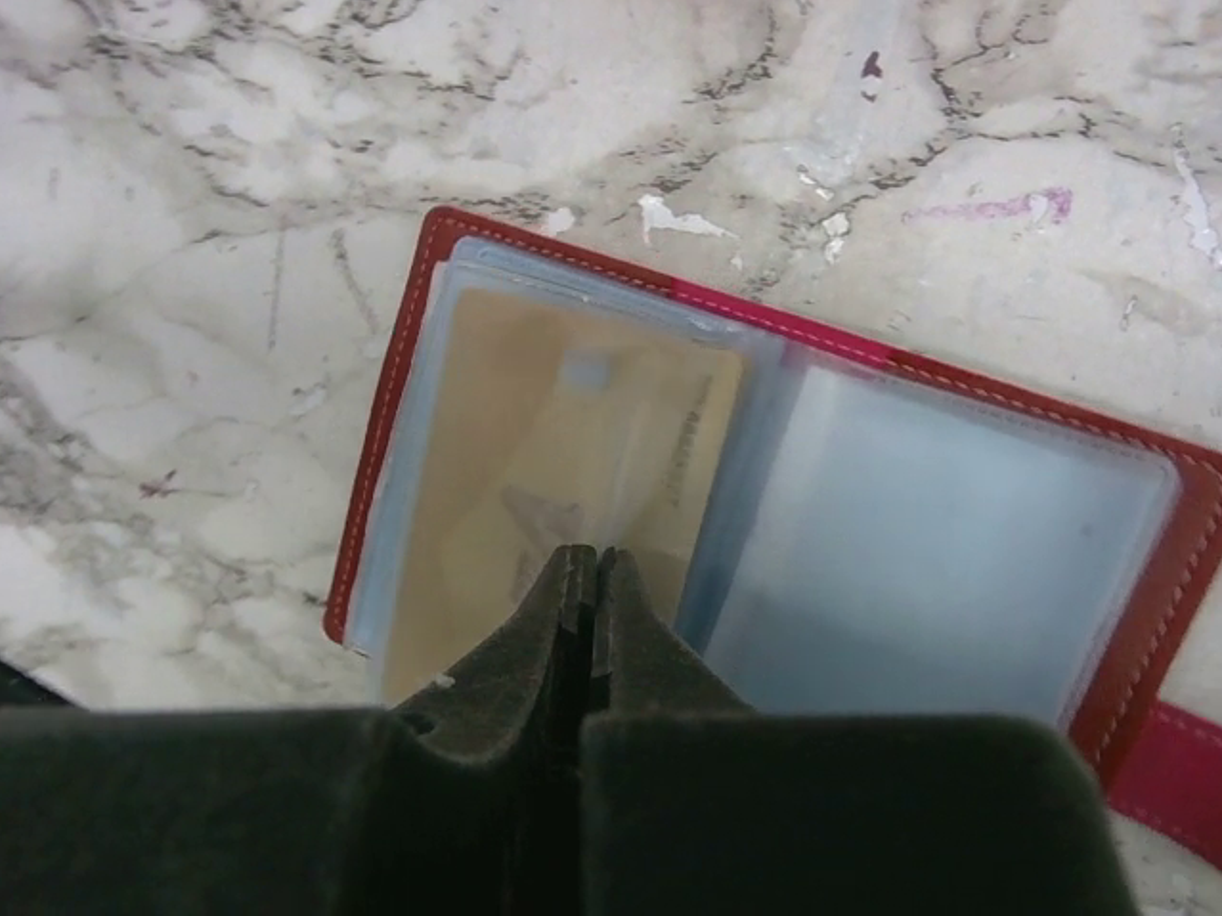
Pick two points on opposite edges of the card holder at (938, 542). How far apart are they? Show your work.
True span ≈ 16.3 cm
Edges: (368, 438), (1160, 680)
Span in the image = √((1160 - 368)² + (680 - 438)²) = 828 px
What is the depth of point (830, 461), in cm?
14.5
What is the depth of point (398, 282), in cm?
18.5
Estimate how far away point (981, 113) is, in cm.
13.9
